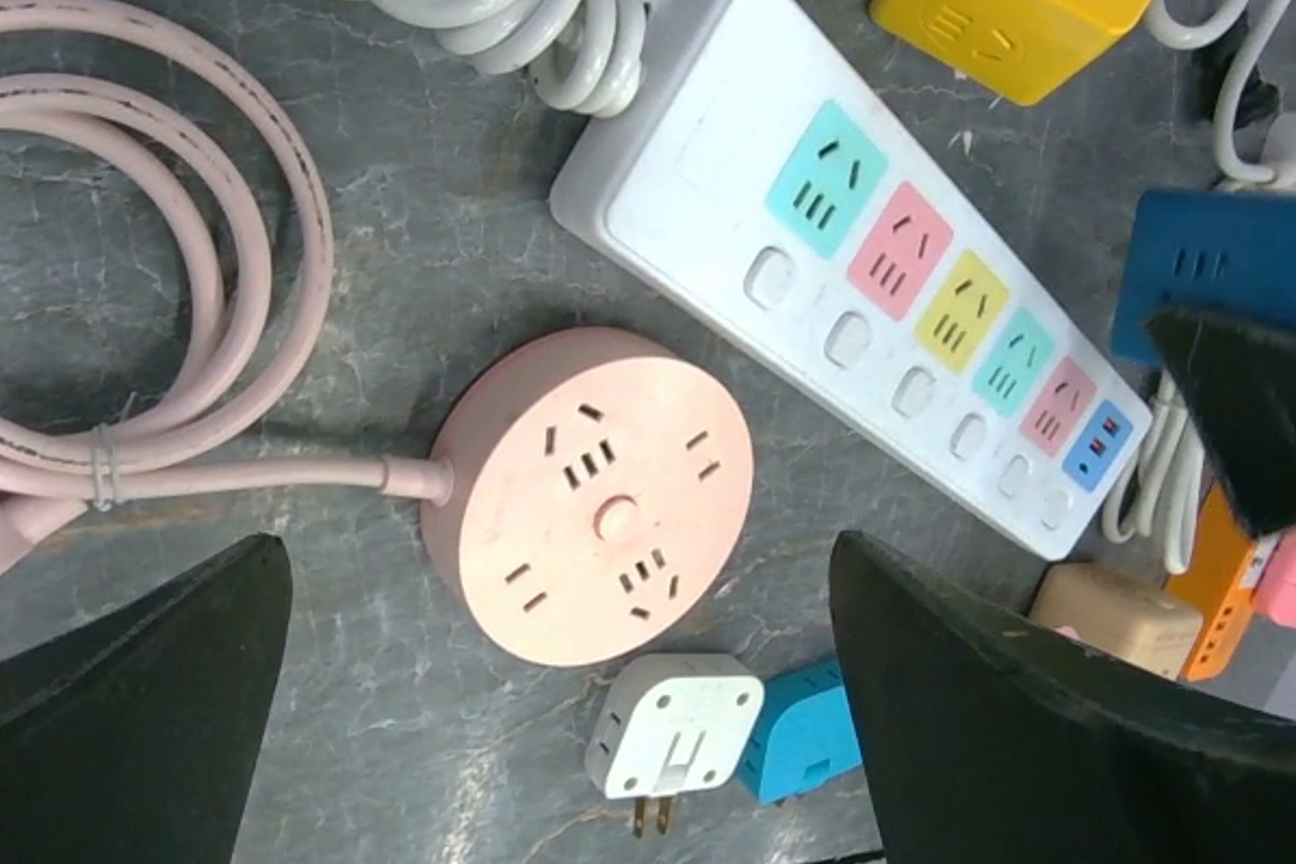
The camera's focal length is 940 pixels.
<question>Treating the image as a 2D array with row 0 at the bottom, is the white plug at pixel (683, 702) in a lower-numbered row than the pastel multi-socket strip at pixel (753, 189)?</question>
<answer>yes</answer>
<question>With y measured downward from the top of the image, whose center has the higher y number, the pastel multi-socket strip or the white plug?</question>
<answer>the white plug</answer>
